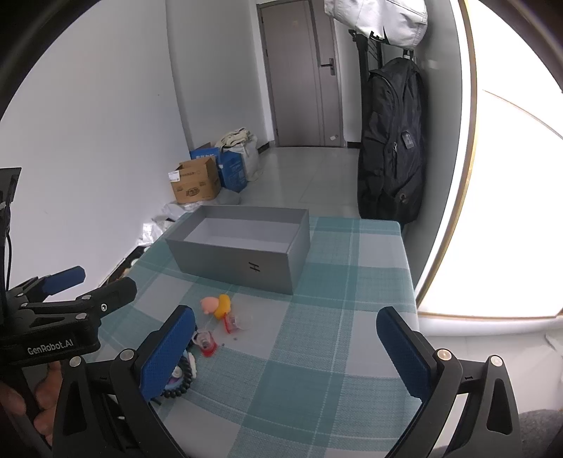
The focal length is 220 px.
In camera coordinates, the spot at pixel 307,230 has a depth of 11.3 in.
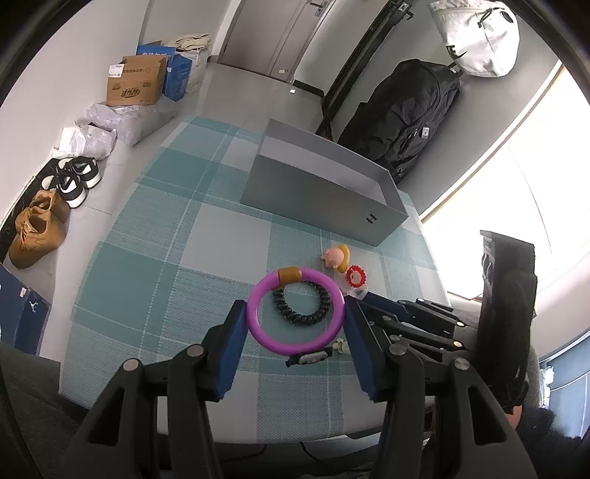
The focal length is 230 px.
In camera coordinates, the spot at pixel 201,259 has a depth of 6.9 in.
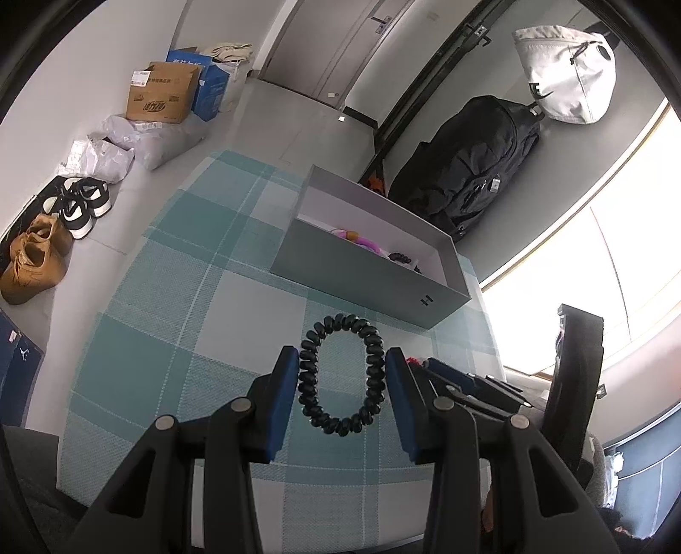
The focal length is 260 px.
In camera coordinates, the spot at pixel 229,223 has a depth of 8.6 in.
